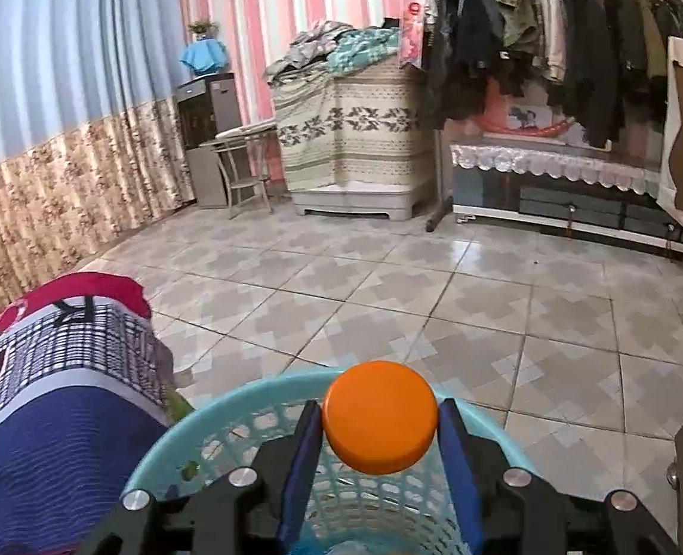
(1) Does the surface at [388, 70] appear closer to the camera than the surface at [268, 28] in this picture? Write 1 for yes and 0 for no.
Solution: 1
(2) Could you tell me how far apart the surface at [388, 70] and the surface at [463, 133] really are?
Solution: 0.55 meters.
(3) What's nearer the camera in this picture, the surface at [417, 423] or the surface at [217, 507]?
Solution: The surface at [217, 507].
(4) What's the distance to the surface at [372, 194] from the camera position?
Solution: 1.83 meters.
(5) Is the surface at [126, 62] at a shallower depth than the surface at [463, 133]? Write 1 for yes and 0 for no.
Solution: 0
